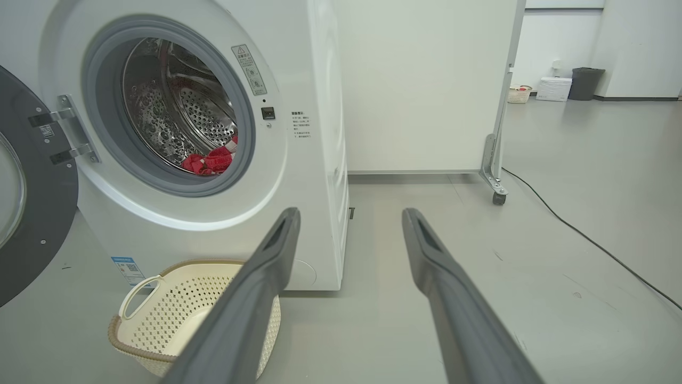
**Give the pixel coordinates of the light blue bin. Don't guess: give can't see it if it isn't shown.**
can't see it

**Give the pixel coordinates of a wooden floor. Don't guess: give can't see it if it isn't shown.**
can't see it

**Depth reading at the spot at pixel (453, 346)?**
7 centimetres

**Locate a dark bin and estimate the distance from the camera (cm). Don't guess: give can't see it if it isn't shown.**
(585, 83), 245 centimetres

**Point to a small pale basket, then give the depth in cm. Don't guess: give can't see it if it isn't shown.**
(518, 95), 262 centimetres

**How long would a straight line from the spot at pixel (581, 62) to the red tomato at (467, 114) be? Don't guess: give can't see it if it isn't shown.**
can't see it

